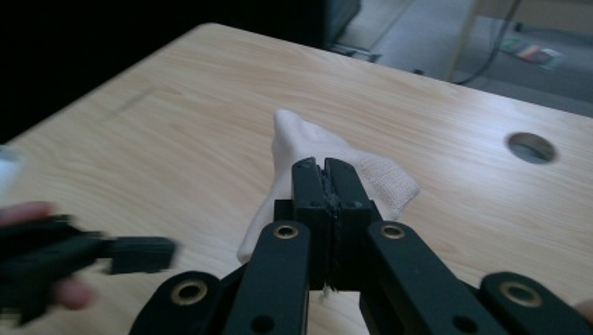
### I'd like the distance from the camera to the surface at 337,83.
42.9 cm.

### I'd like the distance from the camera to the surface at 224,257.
26.7 cm.

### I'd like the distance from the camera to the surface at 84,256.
16.4 cm.

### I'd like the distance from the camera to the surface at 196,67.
47.4 cm.

